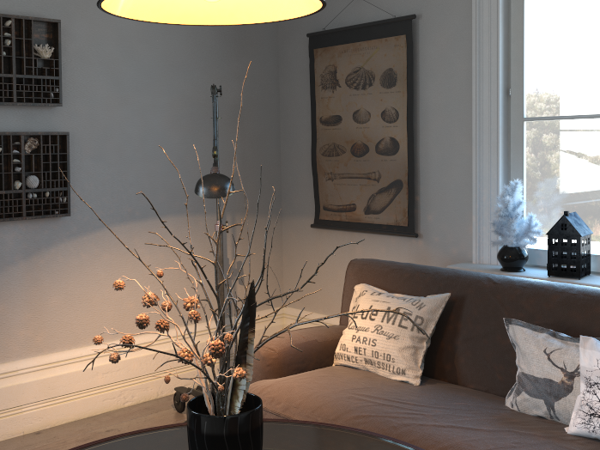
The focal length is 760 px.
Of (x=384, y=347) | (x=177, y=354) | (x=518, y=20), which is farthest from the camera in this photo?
(x=518, y=20)

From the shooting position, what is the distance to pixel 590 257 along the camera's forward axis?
3.29 m

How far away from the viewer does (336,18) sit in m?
4.27

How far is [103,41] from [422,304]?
211cm

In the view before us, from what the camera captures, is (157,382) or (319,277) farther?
(319,277)

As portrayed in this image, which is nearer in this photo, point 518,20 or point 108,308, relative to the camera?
point 518,20

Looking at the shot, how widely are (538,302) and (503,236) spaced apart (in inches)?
27.2

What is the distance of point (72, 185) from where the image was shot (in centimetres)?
380

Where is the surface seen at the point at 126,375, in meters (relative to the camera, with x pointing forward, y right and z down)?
(4.03, -0.92, 0.79)

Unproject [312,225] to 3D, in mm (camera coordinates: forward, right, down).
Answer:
(4495, 76, 2)

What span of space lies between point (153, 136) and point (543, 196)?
203 cm

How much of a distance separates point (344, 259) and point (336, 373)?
4.50ft

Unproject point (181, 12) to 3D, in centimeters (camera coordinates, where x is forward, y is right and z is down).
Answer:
(188, -30, -53)

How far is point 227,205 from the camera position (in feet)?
14.7

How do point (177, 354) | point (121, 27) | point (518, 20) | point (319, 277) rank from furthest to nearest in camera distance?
1. point (319, 277)
2. point (121, 27)
3. point (518, 20)
4. point (177, 354)

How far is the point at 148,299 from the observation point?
73.7 inches

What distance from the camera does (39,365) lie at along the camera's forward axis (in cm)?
372

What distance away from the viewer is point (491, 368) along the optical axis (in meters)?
2.93

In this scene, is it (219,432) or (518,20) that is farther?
(518,20)

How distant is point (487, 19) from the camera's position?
139 inches

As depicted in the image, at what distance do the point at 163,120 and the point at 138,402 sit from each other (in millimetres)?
1523

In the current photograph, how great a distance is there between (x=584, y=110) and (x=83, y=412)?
281 centimetres

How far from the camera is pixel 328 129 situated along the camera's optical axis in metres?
4.34
